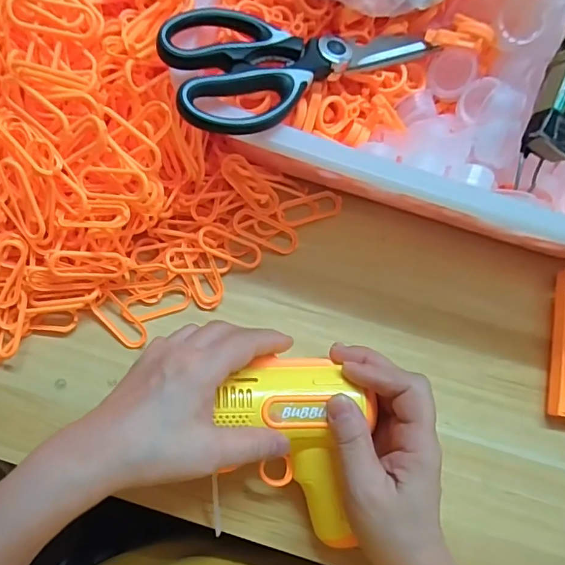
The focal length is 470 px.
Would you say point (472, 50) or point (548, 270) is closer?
point (472, 50)

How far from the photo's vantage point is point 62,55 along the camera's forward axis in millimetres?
305

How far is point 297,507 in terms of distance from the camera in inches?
12.73

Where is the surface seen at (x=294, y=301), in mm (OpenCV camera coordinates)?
(5, 18, 372)

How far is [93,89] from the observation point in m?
0.29

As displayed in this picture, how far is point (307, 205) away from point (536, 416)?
23.2 centimetres

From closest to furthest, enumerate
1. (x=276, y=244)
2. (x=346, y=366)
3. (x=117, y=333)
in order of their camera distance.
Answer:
1. (x=346, y=366)
2. (x=117, y=333)
3. (x=276, y=244)

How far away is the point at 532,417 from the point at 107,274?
0.33 metres

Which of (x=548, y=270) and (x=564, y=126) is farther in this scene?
(x=548, y=270)

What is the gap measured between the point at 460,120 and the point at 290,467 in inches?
10.67

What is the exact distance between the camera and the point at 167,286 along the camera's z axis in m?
0.36

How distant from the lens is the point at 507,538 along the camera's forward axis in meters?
0.35

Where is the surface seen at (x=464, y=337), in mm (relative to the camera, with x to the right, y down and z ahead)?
(132, 45, 379)

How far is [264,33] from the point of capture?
1.048ft

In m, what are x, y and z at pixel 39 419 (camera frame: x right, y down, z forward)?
(-0.184, 0.103, 0.316)

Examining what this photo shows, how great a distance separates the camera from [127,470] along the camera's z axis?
0.23 metres

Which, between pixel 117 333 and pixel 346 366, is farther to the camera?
pixel 117 333

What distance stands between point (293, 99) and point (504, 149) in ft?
0.48

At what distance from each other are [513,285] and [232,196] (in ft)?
0.74

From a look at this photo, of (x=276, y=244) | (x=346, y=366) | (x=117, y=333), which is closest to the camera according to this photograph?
(x=346, y=366)

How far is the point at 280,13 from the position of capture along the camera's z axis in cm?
34.5

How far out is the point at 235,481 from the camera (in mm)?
319

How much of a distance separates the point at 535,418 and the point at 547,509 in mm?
65
